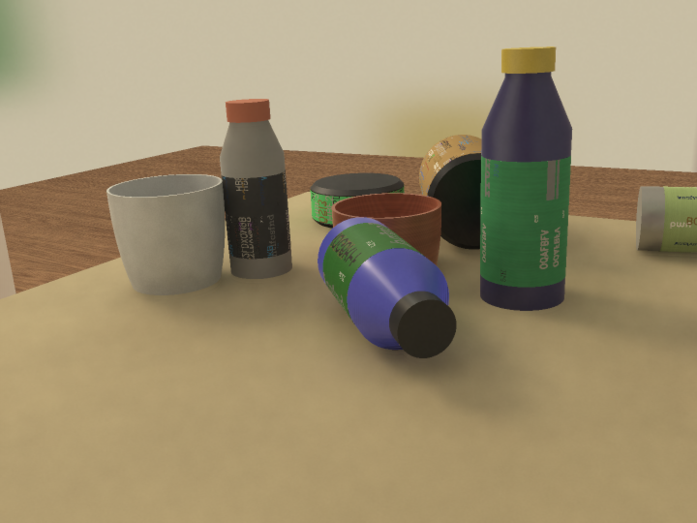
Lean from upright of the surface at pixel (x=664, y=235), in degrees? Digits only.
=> 16
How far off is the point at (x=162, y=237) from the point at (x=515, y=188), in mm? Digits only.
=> 225
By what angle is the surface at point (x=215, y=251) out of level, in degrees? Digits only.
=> 81
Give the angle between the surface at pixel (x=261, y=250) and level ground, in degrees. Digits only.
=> 90
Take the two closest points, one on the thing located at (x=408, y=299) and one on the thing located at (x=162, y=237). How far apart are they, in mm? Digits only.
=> 83
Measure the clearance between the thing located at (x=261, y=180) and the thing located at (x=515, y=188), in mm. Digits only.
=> 142
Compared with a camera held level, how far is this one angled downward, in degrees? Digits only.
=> 18
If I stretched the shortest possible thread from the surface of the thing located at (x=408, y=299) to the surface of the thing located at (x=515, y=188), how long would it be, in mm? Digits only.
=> 44
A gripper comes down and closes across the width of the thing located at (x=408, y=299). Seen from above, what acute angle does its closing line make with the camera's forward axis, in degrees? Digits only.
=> 75
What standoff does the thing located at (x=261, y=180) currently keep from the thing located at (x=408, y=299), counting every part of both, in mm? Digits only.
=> 66
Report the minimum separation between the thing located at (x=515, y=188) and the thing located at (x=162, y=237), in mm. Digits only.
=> 175
